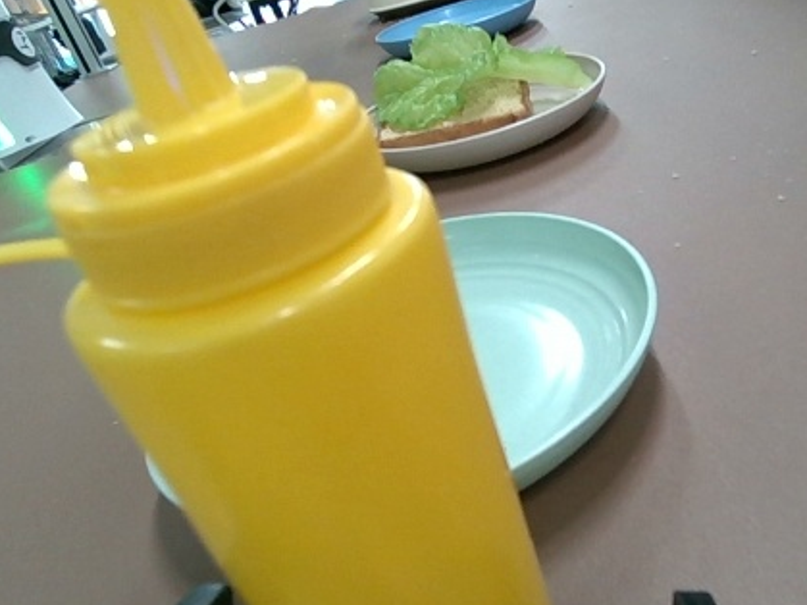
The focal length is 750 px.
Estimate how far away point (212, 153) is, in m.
0.07
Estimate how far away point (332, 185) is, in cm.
7.8
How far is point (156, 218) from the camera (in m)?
0.07
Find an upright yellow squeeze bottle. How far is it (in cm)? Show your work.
Pixel: (312, 426)
Edge pixels: (106, 393), (455, 290)
Apparent size = √((455 - 106)² + (393 - 290)²) = 364 px
Physical size ≈ 4.2 cm
Depth = focal length × physical size / apparent size = 750 × 4.2 / 364 = 8.7 cm
